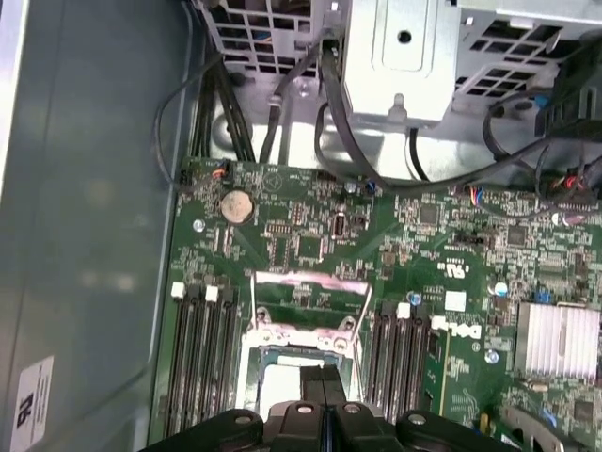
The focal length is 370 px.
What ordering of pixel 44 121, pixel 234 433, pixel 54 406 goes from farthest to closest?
pixel 54 406
pixel 44 121
pixel 234 433

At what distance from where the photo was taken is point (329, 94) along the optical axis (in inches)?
6.79

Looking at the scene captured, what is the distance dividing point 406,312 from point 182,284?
133 mm

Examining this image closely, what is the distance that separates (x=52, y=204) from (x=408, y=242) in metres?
0.192

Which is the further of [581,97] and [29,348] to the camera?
[581,97]

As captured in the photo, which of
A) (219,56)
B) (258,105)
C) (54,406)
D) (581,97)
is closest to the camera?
(54,406)

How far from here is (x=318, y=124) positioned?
0.253 metres

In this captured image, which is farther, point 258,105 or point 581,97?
point 258,105

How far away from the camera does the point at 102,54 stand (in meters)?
0.148

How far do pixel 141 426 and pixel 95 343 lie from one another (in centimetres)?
9.7

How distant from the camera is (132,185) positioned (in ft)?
0.607

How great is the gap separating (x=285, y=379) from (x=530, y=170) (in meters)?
0.203

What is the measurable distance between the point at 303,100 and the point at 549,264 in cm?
19.5

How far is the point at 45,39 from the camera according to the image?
11.6cm

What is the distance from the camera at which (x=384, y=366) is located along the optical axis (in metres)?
0.233

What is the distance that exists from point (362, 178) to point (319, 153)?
0.107 ft

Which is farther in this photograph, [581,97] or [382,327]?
[382,327]

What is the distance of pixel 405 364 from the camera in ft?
0.755

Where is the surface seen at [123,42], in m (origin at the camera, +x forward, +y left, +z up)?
(0.163, 0.077, 0.083)

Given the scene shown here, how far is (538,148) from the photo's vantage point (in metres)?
0.222

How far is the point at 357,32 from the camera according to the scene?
0.163 meters

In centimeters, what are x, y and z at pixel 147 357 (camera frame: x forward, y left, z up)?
(22.6, 9.2, -7.8)

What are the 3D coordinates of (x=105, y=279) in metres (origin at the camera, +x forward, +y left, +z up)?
(0.169, 0.088, -0.022)
